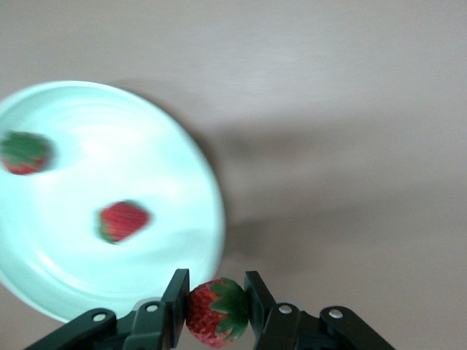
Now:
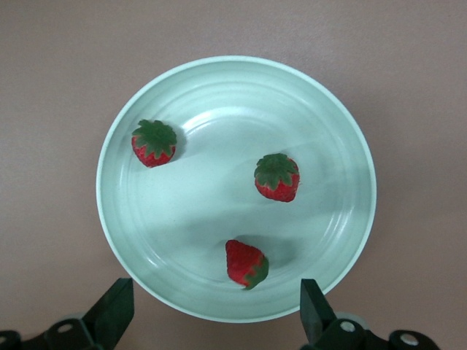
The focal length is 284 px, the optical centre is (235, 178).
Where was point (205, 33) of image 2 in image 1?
[79, 56]
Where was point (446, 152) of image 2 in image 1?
[304, 185]
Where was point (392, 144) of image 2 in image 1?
[253, 174]
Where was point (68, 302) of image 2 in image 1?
out of view
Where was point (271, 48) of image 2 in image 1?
[138, 74]
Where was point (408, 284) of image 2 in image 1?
hidden
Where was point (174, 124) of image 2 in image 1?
[48, 137]
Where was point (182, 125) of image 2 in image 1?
[56, 139]
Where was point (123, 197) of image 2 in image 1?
out of view
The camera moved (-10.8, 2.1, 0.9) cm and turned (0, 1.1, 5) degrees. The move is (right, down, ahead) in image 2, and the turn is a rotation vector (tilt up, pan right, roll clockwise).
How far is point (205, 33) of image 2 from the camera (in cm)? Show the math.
In image 1: (79, 56)
Lens distortion: small
Without the rotation = (79, 56) rotated by (0, -1.1, -5) degrees = (62, 69)
Shift in x = 62 − 205 = -143 px
Pixels from centre = 62 − 235 = -173 px
Depth = (focal length × move right − pixels from centre × move ahead) / shift = (284 × (-10.8) − (-173) × 0.9) / (-143) = (-3067.2 − (-155.7)) / (-143) = -2911.5 / (-143) = 20.4 cm
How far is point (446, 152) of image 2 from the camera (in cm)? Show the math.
In image 1: (304, 185)
Lens distortion: small
Without the rotation = (304, 185) rotated by (0, -1.1, -5) degrees = (299, 179)
Shift in x = 299 − 446 = -147 px
Pixels from centre = 299 − 235 = 64 px
Depth = (focal length × move right − pixels from centre × move ahead) / shift = (284 × (-10.8) − 64 × 0.9) / (-147) = (-3067.2 − 57.6) / (-147) = -3124.8 / (-147) = 21.3 cm
